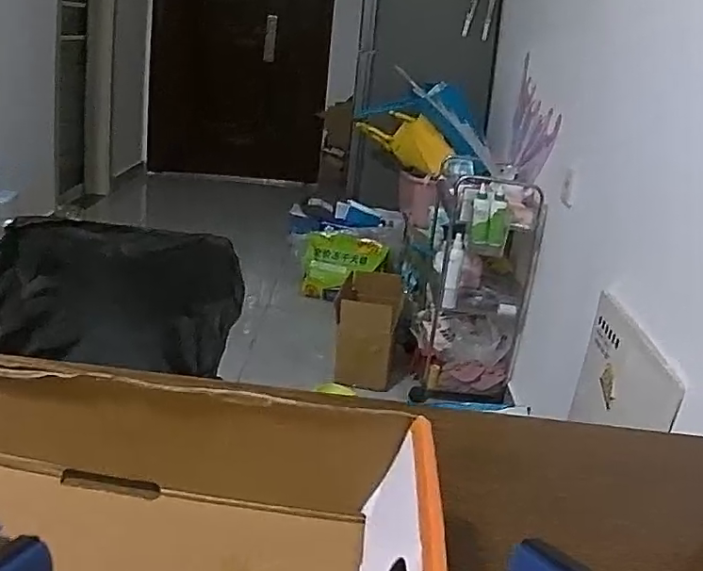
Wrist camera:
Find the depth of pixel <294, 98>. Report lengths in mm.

4578 millimetres

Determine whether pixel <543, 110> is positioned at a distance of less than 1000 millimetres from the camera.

no

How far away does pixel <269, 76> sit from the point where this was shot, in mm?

4520 millimetres

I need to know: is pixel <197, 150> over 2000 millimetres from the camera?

yes

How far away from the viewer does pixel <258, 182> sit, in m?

4.713 metres

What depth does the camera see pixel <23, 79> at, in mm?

2786 millimetres

